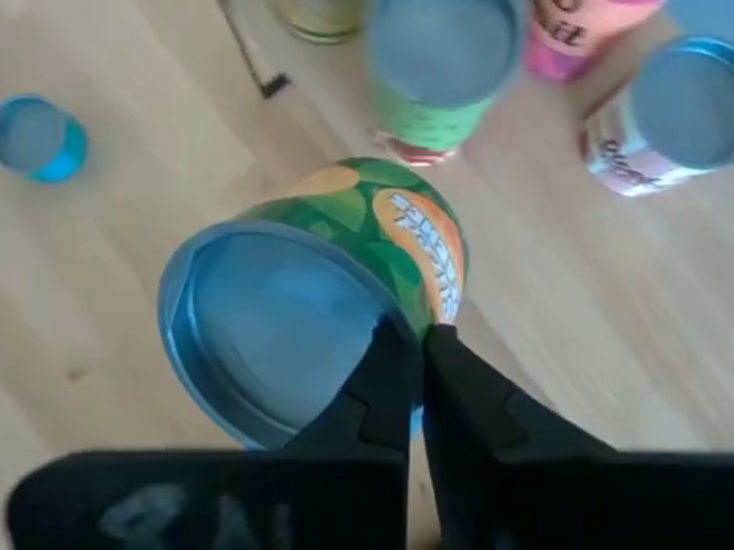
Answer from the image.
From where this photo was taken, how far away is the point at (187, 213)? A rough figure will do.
Depth: 42 centimetres.
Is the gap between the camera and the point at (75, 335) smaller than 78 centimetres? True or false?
True
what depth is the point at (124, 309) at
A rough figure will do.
41 centimetres from the camera.
